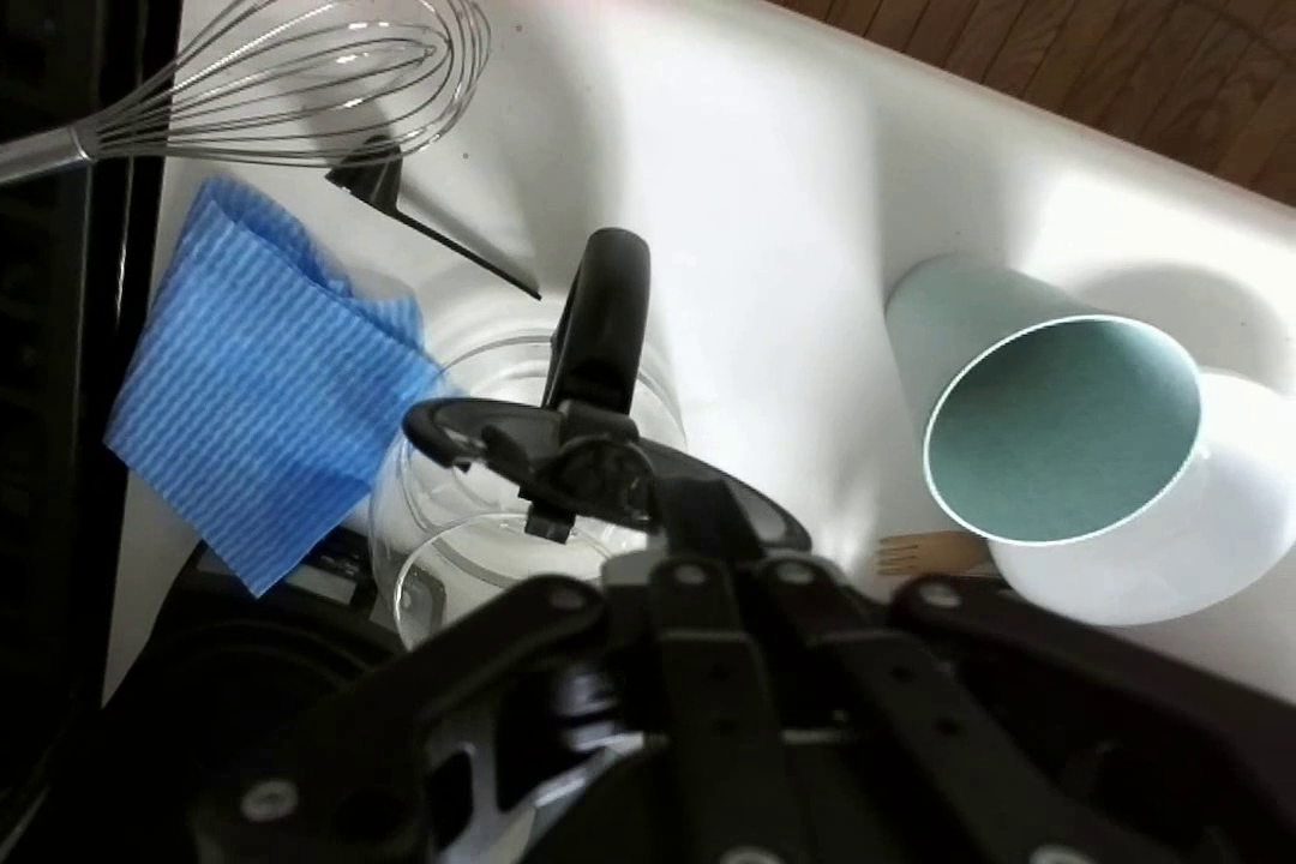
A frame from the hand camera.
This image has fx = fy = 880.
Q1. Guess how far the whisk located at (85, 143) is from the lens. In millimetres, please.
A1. ~375 mm

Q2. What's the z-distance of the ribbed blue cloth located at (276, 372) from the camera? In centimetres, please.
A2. ~46.9 cm

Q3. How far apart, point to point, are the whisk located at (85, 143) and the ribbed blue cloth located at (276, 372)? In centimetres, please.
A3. ~14.1 cm

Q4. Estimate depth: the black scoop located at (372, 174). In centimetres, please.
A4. ~40.3 cm

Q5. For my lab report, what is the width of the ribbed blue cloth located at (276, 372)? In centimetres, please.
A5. ~14.6 cm

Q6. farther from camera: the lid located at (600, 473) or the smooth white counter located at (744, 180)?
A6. the smooth white counter

